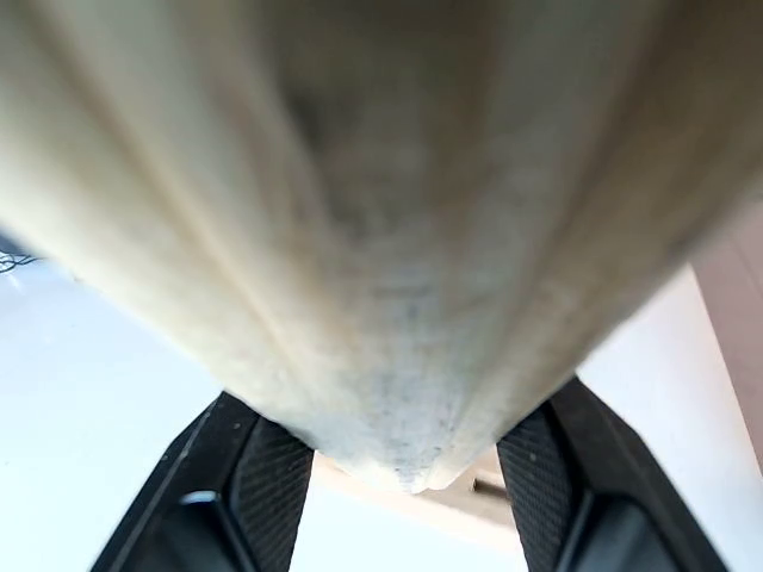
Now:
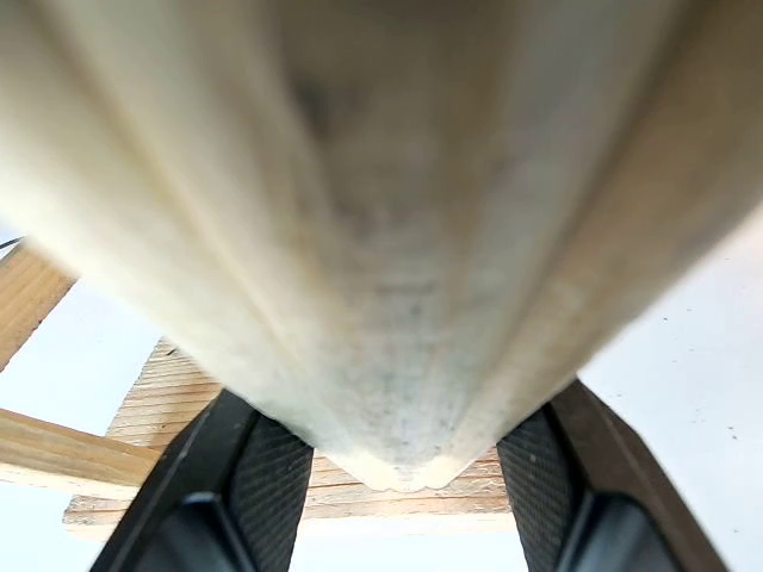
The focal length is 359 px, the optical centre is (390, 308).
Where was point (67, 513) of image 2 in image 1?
hidden
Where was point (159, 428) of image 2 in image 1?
hidden
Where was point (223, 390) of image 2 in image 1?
on the gripper
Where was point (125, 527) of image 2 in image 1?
on the gripper
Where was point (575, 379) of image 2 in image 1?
on the gripper
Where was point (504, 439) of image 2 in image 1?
on the gripper
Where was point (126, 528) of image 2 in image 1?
on the gripper
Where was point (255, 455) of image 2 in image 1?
on the gripper
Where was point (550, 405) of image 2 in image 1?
on the gripper
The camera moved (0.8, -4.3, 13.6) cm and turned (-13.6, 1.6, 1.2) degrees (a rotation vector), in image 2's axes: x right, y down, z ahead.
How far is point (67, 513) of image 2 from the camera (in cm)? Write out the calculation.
Same point in image 1: hidden, so can't triangulate
Depth by eye ≈ 15.4 cm
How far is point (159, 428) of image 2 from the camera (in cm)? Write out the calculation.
Same point in image 1: hidden, so can't triangulate
Depth by eye ≈ 17.5 cm
